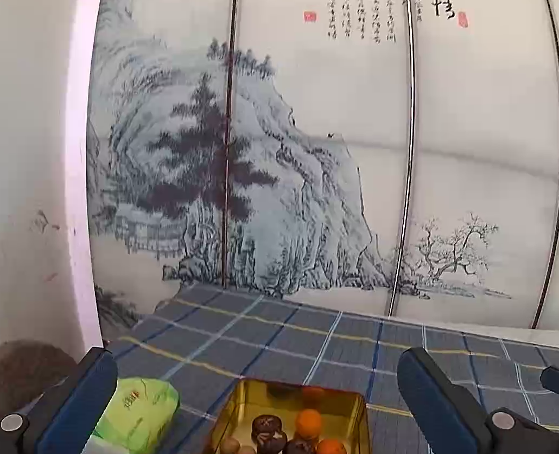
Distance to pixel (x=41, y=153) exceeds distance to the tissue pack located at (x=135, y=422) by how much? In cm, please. That's about 54.4 centimeters.
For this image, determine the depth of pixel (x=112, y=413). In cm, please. Roughly 29.1 centimeters.
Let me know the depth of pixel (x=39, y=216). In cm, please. 86.1 centimeters or so.
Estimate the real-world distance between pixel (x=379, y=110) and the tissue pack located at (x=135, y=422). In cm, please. roughly 85.4 centimeters
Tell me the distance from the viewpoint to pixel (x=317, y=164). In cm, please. It's about 86.8 centimeters away.
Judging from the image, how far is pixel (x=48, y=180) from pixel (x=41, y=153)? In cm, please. Roughly 9.4 centimeters in a straight line.
